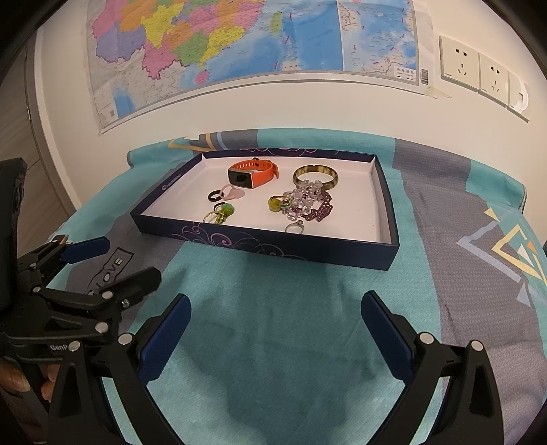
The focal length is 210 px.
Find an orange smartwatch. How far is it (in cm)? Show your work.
Pixel: (242, 175)
Edge pixels: (228, 179), (276, 166)
Size in pixels = √((276 - 228)² + (179 - 166)²) = 50 px
True size ≈ 7.0 cm
Depth = focal length · true size / size in pixels = 210 · 7.0 / 50 = 29.4 cm
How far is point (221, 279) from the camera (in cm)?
17.5
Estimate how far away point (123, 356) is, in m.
0.050
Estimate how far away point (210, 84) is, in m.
0.330
